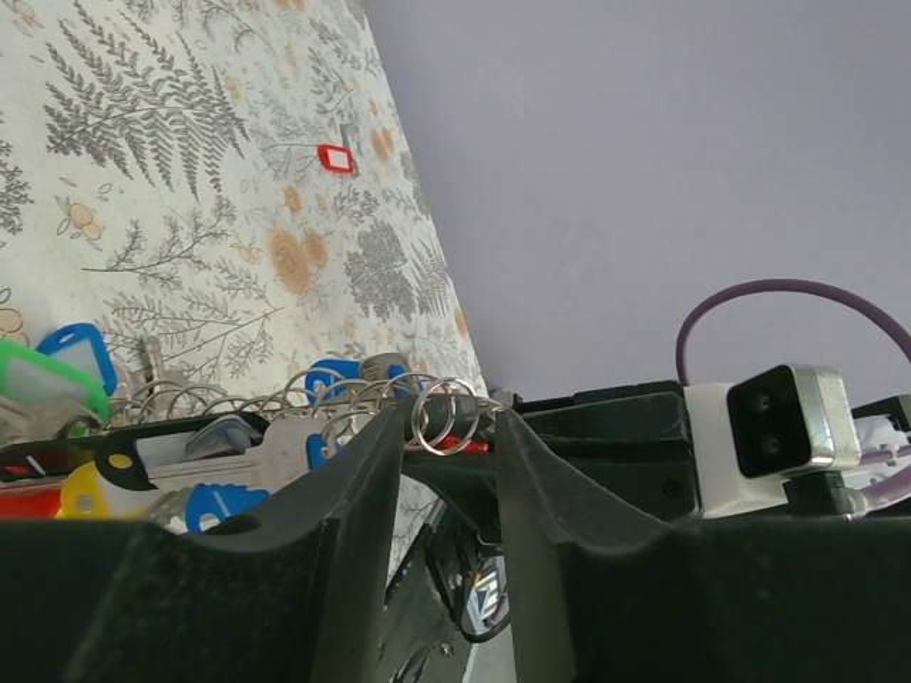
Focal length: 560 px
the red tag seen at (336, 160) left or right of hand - left
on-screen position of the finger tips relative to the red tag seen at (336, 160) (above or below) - below
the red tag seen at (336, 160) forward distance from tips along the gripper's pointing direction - 35.4 cm
